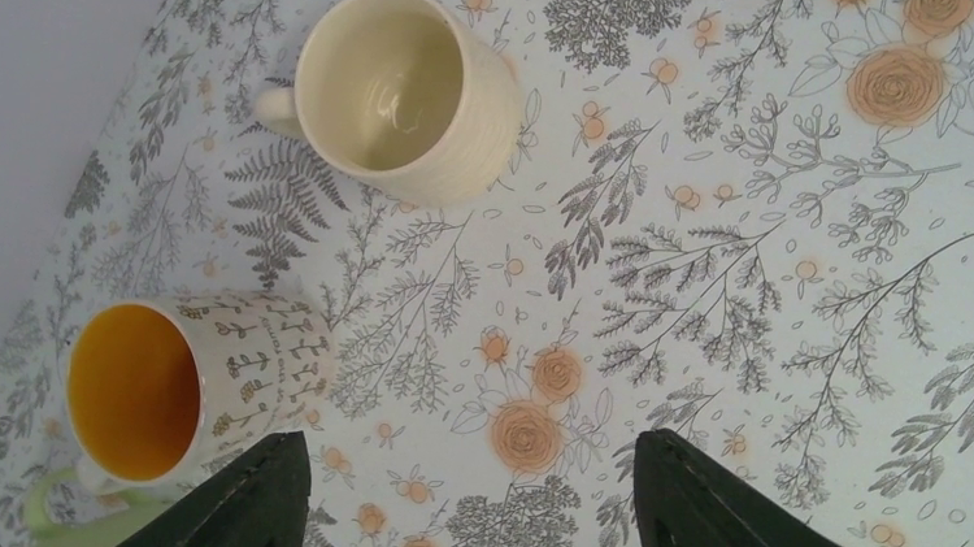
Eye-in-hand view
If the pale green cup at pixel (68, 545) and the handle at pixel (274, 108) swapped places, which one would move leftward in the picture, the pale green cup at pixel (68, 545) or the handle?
the handle
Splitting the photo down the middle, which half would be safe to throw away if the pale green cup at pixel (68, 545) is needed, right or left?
right
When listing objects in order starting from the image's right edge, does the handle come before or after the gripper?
after
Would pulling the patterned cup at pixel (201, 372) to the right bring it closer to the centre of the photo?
yes
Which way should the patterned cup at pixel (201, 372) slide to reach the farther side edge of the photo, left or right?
right
